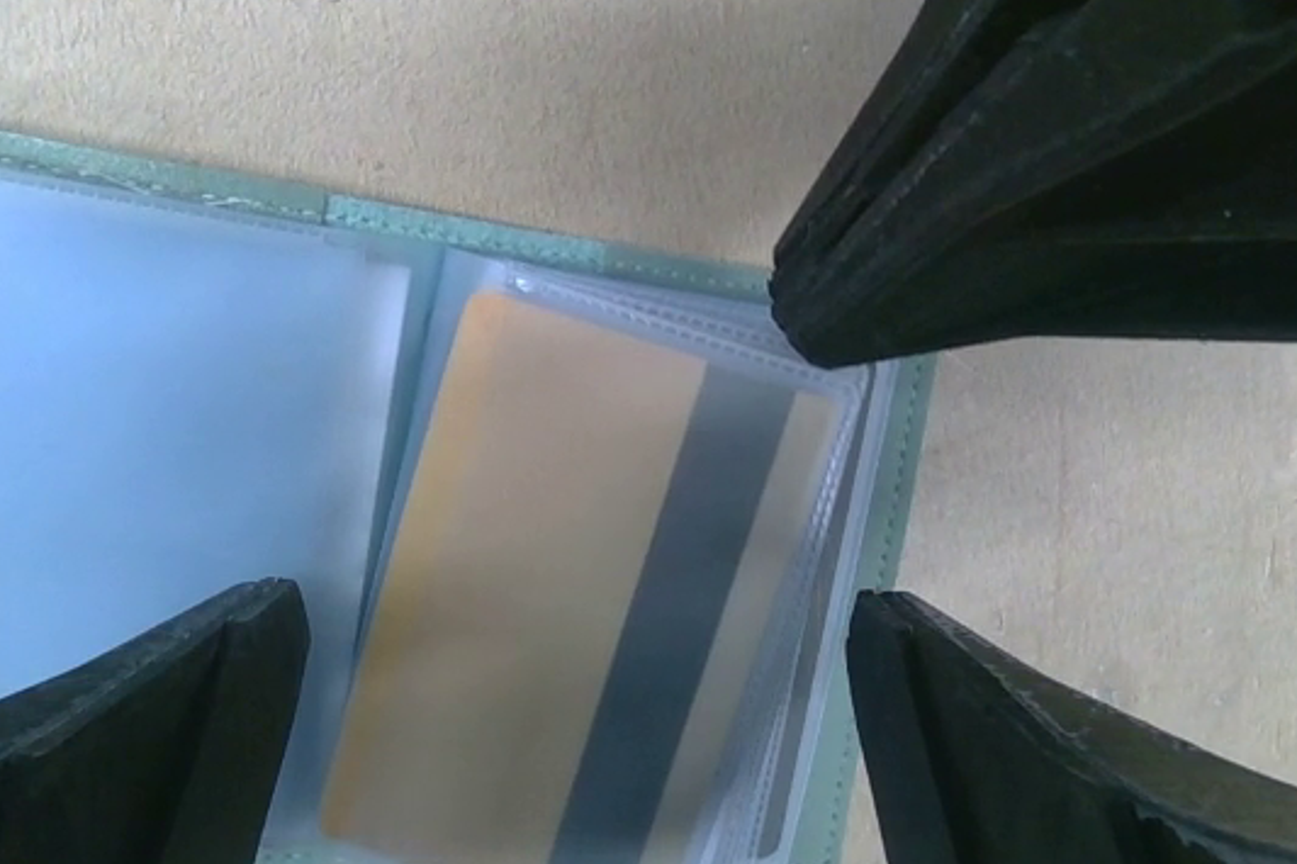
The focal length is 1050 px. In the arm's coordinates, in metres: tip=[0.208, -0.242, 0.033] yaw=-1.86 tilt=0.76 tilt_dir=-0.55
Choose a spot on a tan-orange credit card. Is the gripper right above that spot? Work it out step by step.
Tan-orange credit card: pixel (616, 473)
Going straight down, the gripper lands at: (572, 606)
Offset right in the image ≈ 0.006 m
Offset up in the image ≈ 0.019 m
Image right, in the arm's axes = (cos(yaw), sin(yaw)) = (cos(-1.86), sin(-1.86)) = (-0.285, -0.958)
Image up, in the arm's axes = (-sin(yaw), cos(yaw)) = (0.958, -0.285)
Move = offset right · image right + offset up · image up = 0.006 · (-0.285, -0.958) + 0.019 · (0.958, -0.285) = (0.016, -0.011) m
Goal = tip + move = (0.208, -0.242) + (0.016, -0.011) = (0.224, -0.253) m
Distance to move = √(0.016² + (-0.011)²) = 0.019 m
Lined up (within 0.02 m)? 0.019 < 0.02, so yes
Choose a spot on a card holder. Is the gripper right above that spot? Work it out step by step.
Card holder: pixel (152, 346)
Going straight down, the gripper lands at: (572, 606)
Offset right in the image ≈ -0.057 m
Offset up in the image ≈ 0.036 m
Image right, in the arm's axes = (cos(yaw), sin(yaw)) = (cos(-1.86), sin(-1.86)) = (-0.285, -0.958)
Image up, in the arm's axes = (-sin(yaw), cos(yaw)) = (0.958, -0.285)
Move = offset right · image right + offset up · image up = -0.057 · (-0.285, -0.958) + 0.036 · (0.958, -0.285) = (0.051, 0.044) m
Goal = tip + move = (0.208, -0.242) + (0.051, 0.044) = (0.259, -0.198) m
Distance to move = √(0.051² + 0.044²) = 0.067 m
Lined up (within 0.02 m)? 0.067 ≥ 0.02, so no
